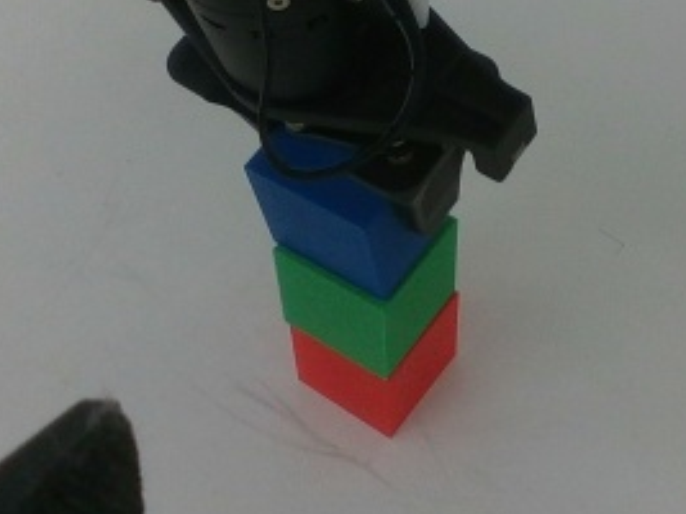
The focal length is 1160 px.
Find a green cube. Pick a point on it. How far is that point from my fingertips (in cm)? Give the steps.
Where the fingertips would meet: at (489, 491), depth ≈ 11.9 cm
Green cube: at (368, 327), depth ≈ 42.7 cm
Forward = object depth - fingertip depth = 42.7 - 11.9 = 30.8 cm
Right of the fingertips ≈ -2.5 cm
Down from the fingertips ≈ 2.3 cm
Distance = √(forward² + right² + down²) = √(30.8² + (-2.5)² + 2.3²) = 31.0 cm
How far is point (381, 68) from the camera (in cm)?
30.6
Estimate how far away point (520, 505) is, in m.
0.47
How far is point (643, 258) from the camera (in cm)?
54.8
